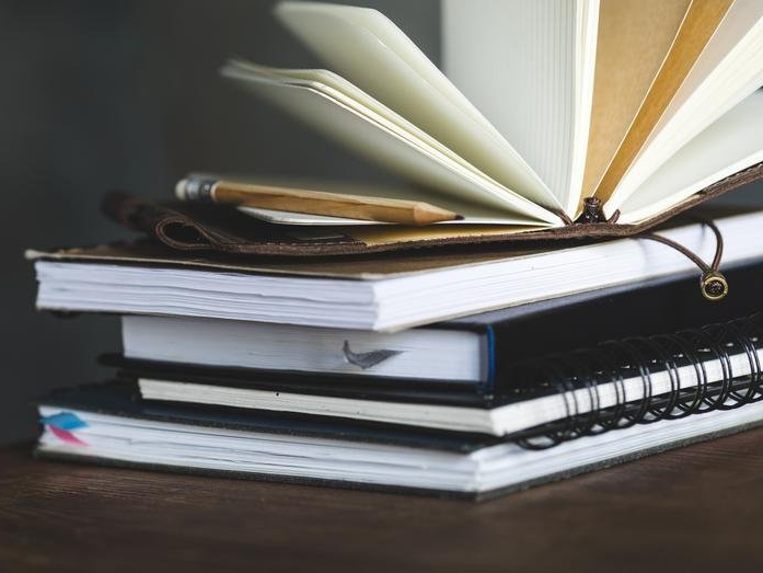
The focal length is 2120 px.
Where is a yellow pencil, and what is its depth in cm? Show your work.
Location: (310, 202)
Endpoints: (175, 186), (461, 217)
Size in the image = √((461 − 175)² + (217 − 186)²) = 288 px
Physical size ≈ 9.0 cm
Distance from the camera = focal length × physical size / size in the image = 2120 × 9.0 / 288 = 66.2 cm
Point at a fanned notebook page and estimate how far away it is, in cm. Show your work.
Location: (408, 87)
Endpoints: (284, 1), (559, 207)
Size in the image = √((559 − 284)² + (207 − 1)²) = 344 px
Physical size ≈ 10.7 cm
Distance from the camera = focal length × physical size / size in the image = 2120 × 10.7 / 344 = 65.9 cm
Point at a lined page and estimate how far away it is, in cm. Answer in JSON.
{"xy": [527, 42], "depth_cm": 67.2}
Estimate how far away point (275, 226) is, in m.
0.669
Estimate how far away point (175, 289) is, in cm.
64.6
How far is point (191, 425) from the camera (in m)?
0.657
